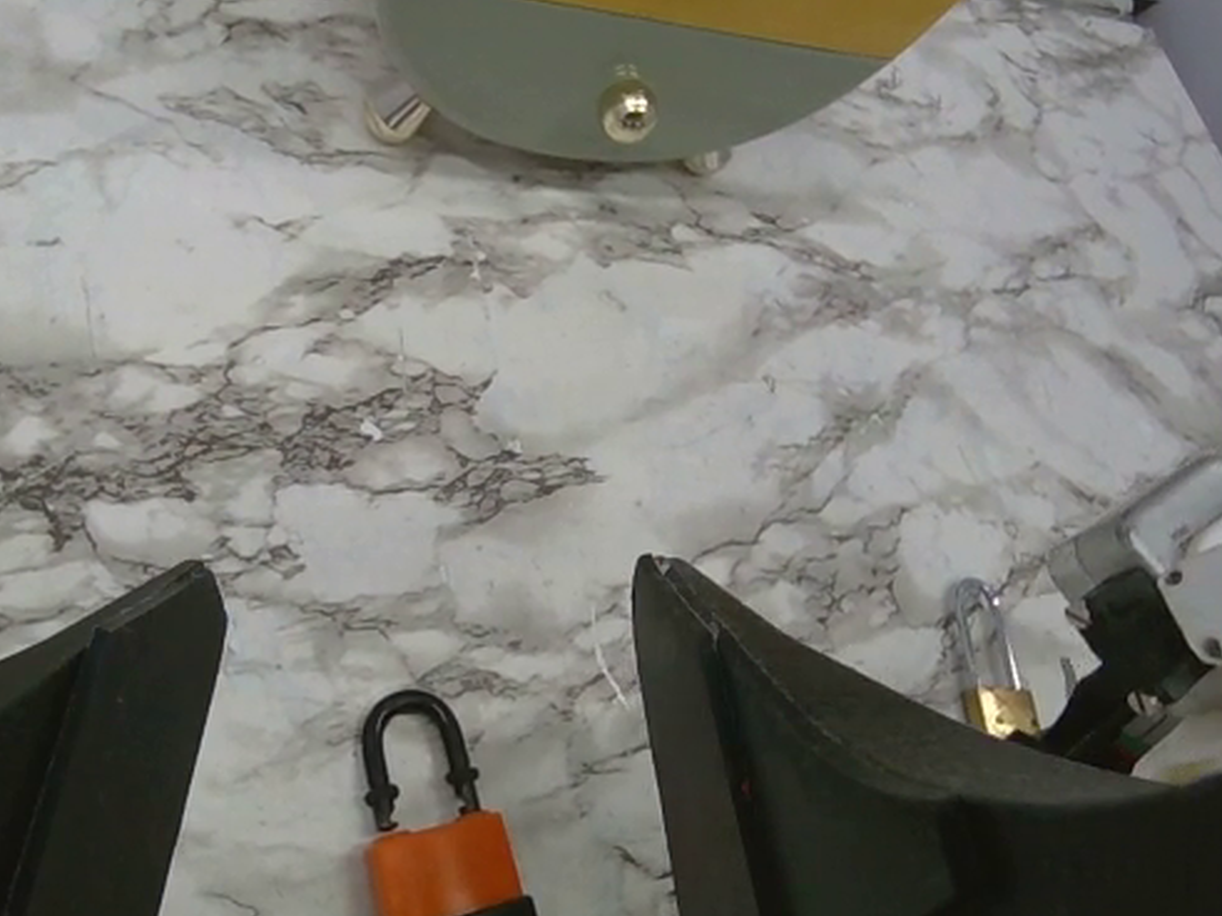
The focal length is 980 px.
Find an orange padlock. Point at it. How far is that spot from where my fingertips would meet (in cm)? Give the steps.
Where the fingertips would meet: pixel (424, 580), depth ≈ 14.9 cm
Orange padlock: pixel (454, 912), depth ≈ 27.2 cm
Ahead = object depth - fingertip depth = 27.2 - 14.9 = 12.3 cm
Right of the fingertips ≈ 0.2 cm
Down from the fingertips ≈ 10.8 cm
Total distance = √(ahead² + right² + down²) = √(12.3² + 0.2² + 10.8²) = 16.4 cm
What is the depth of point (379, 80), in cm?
41.4
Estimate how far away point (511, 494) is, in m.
0.357
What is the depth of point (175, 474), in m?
0.315
